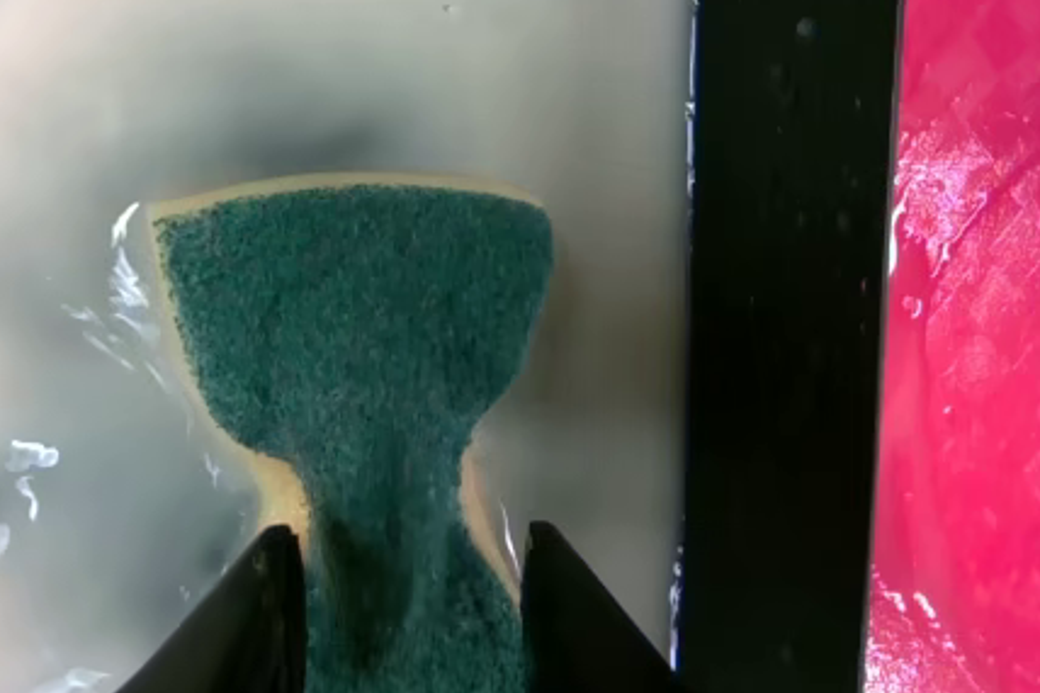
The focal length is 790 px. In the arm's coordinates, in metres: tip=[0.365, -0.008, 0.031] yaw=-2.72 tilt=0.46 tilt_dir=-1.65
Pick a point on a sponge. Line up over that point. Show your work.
Sponge: at (355, 283)
Going straight down, the gripper lands at: (397, 551)
Offset right in the image ~ -0.005 m
Offset up in the image ~ 0.034 m
Image right, in the arm's axes = (cos(yaw), sin(yaw)) = (cos(-2.72), sin(-2.72)) = (-0.912, -0.409)
Image up, in the arm's axes = (-sin(yaw), cos(yaw)) = (0.409, -0.912)
Move = offset right * image right + offset up * image up = -0.005 * (-0.912, -0.409) + 0.034 * (0.409, -0.912) = (0.018, -0.029) m
New position = tip + move = (0.365, -0.008) + (0.018, -0.029) = (0.383, -0.037) m
Length of the move = sqrt(0.018**2 + (-0.029)**2) = 0.034 m
Already lined up (within 0.02 m)? 0.034 >= 0.02, so no
